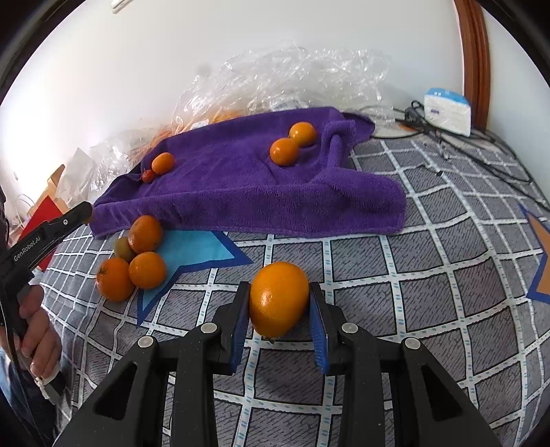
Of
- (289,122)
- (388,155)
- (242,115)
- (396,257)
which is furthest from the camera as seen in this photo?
(242,115)

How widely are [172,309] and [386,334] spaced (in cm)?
14.7

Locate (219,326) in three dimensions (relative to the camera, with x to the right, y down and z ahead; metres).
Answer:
(-0.024, 0.037, 0.077)

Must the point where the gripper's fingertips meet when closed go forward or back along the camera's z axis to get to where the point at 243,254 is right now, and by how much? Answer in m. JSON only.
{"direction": "forward", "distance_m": 0.032}

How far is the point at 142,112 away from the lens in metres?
0.429

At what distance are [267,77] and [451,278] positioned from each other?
1.419 ft

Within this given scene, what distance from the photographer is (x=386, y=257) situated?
5.08 inches

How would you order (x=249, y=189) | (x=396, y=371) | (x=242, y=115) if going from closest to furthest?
(x=396, y=371) < (x=249, y=189) < (x=242, y=115)

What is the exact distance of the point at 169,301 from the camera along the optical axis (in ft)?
0.473

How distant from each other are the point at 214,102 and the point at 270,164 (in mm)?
277

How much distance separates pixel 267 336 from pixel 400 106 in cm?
49.6

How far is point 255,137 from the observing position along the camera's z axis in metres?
0.302

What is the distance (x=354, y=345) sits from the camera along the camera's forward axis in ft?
0.211

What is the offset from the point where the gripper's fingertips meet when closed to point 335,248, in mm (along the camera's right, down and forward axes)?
(39, -26, 16)

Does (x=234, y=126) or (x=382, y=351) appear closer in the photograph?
(x=382, y=351)

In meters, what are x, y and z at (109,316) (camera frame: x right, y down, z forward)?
(-0.162, 0.079, 0.140)

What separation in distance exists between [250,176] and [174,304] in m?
0.150

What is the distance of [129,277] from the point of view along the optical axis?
0.495 ft

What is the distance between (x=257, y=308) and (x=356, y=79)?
394mm

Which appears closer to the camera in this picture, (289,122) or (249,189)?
(249,189)

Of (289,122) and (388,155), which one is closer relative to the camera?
(388,155)

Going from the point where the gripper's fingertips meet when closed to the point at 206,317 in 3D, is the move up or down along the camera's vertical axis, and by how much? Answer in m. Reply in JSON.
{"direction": "down", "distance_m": 0.021}

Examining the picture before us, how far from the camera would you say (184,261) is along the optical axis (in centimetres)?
17.0

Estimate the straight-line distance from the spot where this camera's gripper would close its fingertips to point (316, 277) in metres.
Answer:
0.025

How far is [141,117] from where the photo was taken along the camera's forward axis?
441mm

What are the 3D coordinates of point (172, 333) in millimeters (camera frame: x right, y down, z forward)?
(-77, 71, 125)

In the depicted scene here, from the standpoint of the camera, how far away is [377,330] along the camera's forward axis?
0.329ft
